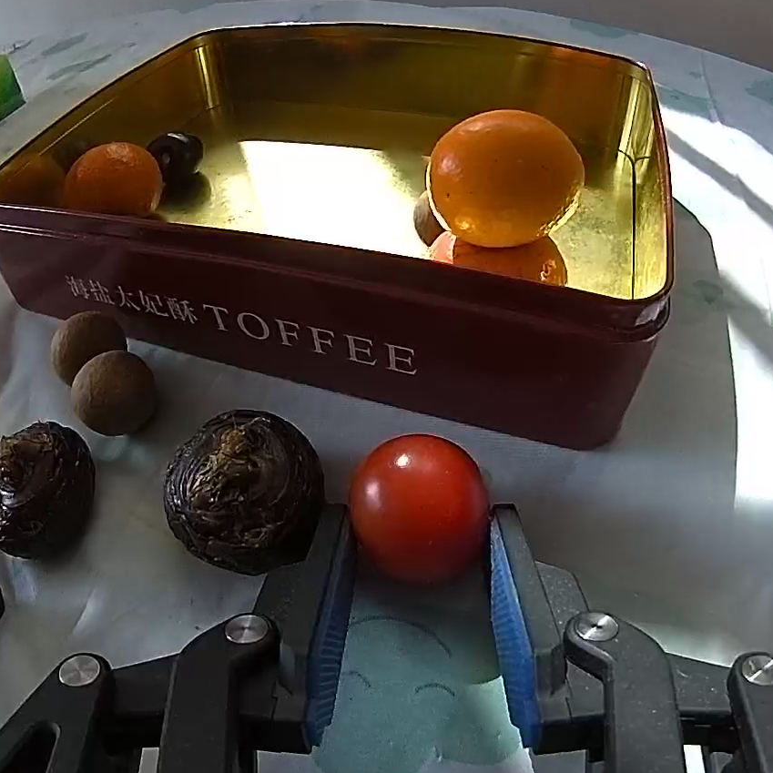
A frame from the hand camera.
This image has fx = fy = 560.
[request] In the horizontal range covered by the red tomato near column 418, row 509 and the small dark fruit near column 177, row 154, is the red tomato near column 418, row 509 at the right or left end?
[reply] Right.
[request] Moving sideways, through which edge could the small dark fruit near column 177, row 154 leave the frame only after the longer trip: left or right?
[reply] Right.
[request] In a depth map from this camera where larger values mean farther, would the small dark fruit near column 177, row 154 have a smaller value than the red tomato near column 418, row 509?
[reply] No.
